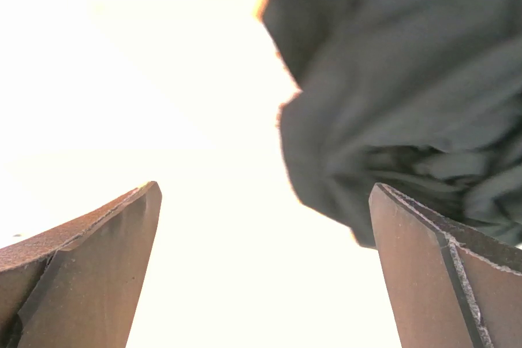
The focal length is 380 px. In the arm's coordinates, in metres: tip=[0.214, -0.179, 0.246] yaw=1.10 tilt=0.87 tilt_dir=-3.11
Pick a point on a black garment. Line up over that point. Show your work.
Black garment: at (450, 33)
Going straight down, the gripper lands at: (338, 158)
Offset right in the picture ≈ 0.056 m
Offset up in the picture ≈ 0.068 m
Picture right, in the arm's axes = (cos(yaw), sin(yaw)) = (cos(1.10), sin(1.10)) = (0.454, 0.891)
Picture up, in the arm's axes = (-sin(yaw), cos(yaw)) = (-0.891, 0.454)
Move = offset right × picture right + offset up × picture up = 0.056 × (0.454, 0.891) + 0.068 × (-0.891, 0.454) = (-0.035, 0.081) m
Target = tip + move = (0.214, -0.179) + (-0.035, 0.081) = (0.179, -0.098) m
Distance to move = √((-0.035)² + 0.081²) = 0.088 m
Lined up before moving (within 0.02 m)? 0.088 ≥ 0.02, so no
